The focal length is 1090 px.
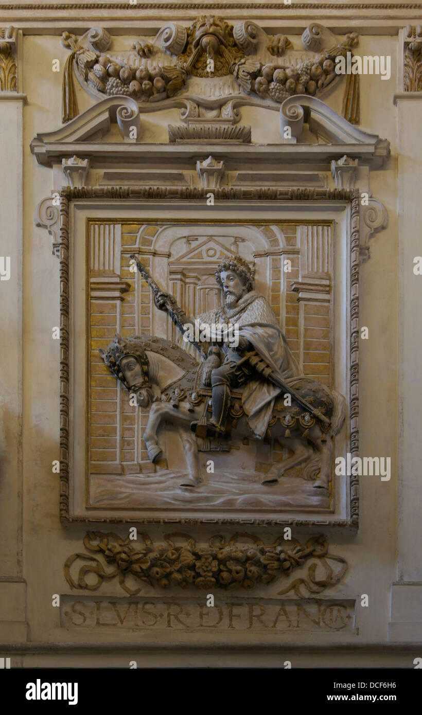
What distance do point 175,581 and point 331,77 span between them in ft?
10.7

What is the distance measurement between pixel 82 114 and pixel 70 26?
662 millimetres

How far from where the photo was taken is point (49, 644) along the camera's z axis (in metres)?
6.32

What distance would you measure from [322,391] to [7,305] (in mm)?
1993

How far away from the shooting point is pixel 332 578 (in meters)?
6.40

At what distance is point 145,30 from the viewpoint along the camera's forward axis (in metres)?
6.97

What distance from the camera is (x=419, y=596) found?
21.0 ft

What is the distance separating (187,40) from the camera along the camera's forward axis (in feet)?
22.7

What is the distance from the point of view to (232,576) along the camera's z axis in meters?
6.34

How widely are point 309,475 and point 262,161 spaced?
77.7 inches

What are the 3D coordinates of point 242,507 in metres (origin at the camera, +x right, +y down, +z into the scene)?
(0.18, 0.89, 6.44)

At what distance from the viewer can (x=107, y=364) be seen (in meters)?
6.58

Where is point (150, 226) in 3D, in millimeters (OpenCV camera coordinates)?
(-375, -812, 6746)

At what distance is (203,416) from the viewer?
6.43 meters

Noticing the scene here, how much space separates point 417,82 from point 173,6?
1621 millimetres

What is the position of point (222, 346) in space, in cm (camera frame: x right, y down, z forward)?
(7, -6, 651)

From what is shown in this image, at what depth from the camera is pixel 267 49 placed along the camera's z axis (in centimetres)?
693

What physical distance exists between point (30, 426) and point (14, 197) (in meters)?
1.43
